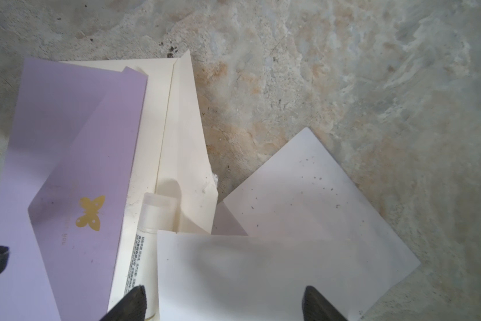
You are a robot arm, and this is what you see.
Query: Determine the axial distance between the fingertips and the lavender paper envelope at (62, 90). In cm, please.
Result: 13.2 centimetres
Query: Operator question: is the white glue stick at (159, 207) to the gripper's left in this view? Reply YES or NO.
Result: YES
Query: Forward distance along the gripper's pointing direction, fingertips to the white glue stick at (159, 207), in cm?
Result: 6.0 centimetres
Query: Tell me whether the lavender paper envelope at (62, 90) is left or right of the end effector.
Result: left
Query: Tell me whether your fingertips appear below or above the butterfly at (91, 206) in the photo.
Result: below
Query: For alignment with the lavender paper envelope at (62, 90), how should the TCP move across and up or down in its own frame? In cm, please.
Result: left: 13.7 centimetres, then up: 8.1 centimetres
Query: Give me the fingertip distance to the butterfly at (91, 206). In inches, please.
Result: 4.7 inches
